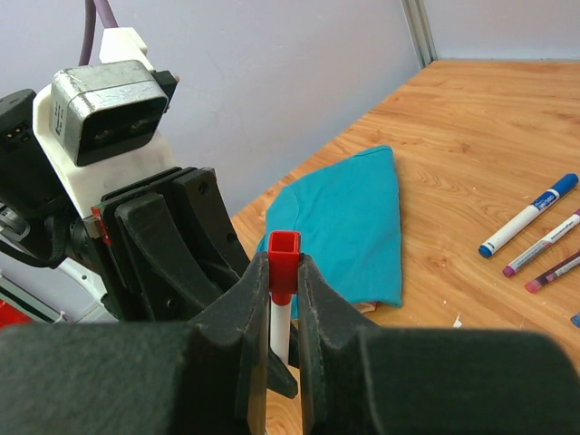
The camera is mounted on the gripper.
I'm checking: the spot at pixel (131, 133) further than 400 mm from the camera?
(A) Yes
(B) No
(B)

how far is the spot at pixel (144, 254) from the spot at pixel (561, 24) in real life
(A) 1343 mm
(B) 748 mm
(B)

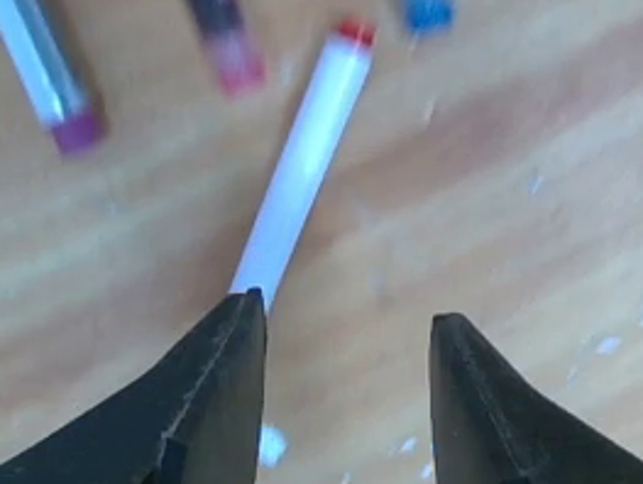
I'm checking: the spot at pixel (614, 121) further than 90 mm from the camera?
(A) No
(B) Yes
(B)

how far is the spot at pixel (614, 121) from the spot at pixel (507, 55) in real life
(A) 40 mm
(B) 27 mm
(B)

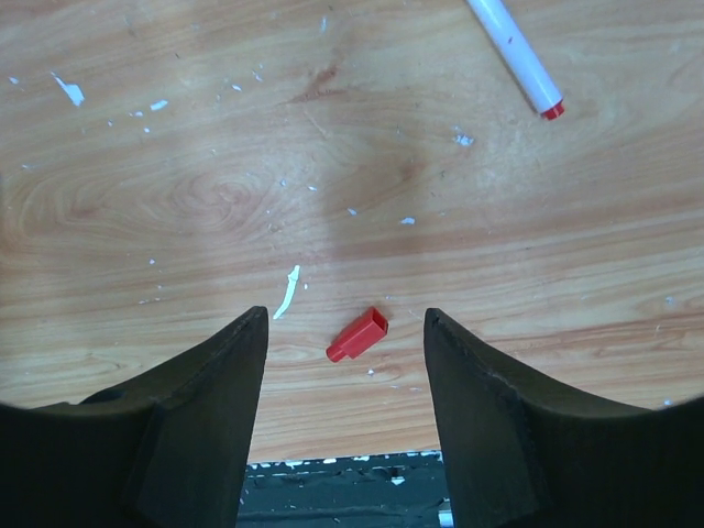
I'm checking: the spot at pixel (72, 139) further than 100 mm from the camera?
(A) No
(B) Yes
(B)

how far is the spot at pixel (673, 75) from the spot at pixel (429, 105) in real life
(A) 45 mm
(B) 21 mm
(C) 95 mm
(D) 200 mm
(C)

